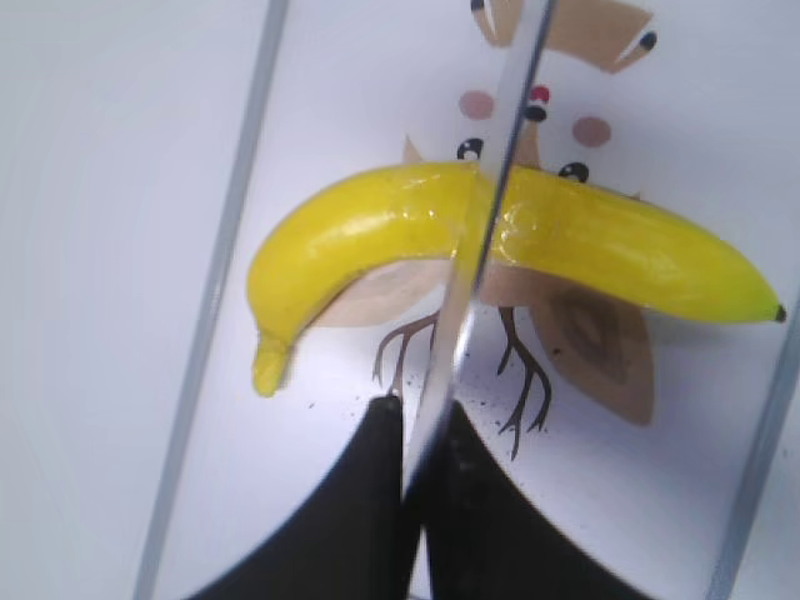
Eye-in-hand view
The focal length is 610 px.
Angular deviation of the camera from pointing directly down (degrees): 10°
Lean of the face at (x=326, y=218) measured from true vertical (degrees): 80°
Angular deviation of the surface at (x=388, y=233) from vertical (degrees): 77°
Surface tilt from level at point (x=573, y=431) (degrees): 1°
